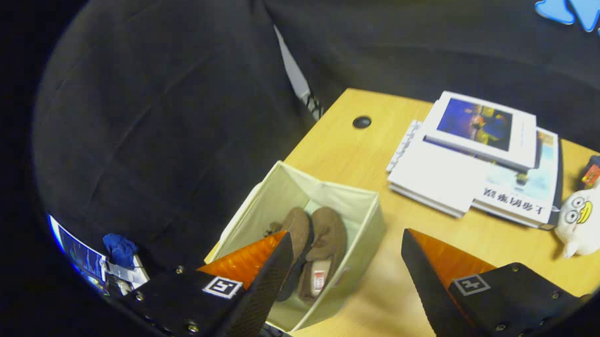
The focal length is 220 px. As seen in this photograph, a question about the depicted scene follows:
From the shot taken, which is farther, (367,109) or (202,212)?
(202,212)

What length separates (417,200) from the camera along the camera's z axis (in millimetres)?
385

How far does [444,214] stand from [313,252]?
10.19 inches

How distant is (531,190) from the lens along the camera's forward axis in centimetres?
21.2

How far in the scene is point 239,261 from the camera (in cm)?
11.0

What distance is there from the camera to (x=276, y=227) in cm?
40.5

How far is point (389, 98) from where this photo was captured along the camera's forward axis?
603 millimetres

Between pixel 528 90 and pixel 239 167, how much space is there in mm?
1101

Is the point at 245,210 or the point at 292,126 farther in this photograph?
the point at 292,126

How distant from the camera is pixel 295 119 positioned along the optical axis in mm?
1061

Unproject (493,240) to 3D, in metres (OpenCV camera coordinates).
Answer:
(0.343, 0.170, 0.260)

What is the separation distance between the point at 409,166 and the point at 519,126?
264 mm

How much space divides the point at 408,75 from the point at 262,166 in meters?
0.781

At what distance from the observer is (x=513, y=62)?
0.254 metres

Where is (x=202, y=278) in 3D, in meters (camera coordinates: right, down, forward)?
(-0.049, 0.058, 0.081)

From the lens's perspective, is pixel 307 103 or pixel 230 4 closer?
pixel 230 4

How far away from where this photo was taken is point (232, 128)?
865 mm

